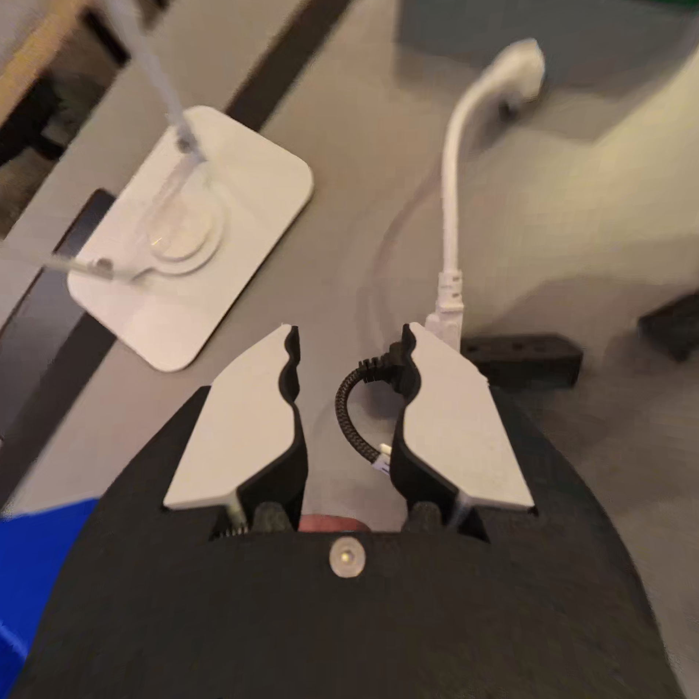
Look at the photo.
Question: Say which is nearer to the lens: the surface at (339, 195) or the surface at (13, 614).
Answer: surface at (13, 614)

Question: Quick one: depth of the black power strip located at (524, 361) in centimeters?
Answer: 18.6

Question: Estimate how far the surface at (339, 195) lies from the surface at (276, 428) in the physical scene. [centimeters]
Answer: 24.2

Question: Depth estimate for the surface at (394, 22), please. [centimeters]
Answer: 27.5

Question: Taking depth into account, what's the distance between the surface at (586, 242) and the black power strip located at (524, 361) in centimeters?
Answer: 11.8

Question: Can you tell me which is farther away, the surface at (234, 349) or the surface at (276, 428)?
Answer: surface at (234, 349)

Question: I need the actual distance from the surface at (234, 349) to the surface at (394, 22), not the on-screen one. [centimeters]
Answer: 33.3

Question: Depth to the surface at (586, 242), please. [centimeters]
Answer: 22.4

